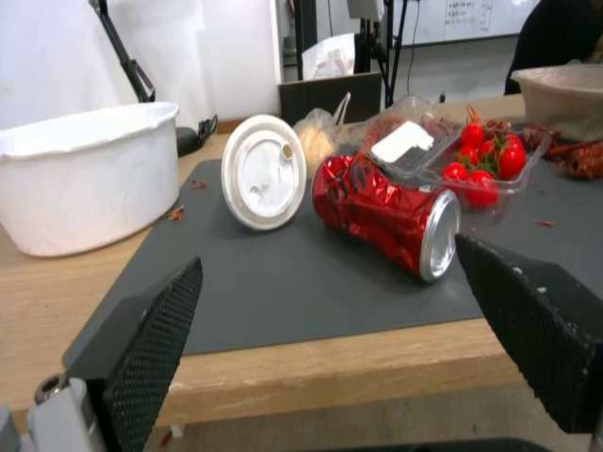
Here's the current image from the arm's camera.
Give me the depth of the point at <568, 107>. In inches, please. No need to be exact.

approximately 17in

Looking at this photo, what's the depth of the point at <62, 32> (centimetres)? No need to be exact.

approximately 71cm

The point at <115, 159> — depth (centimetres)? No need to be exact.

approximately 31cm

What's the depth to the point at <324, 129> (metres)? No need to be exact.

approximately 0.44m

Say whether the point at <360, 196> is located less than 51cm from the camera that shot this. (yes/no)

yes

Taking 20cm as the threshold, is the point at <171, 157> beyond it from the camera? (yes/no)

yes

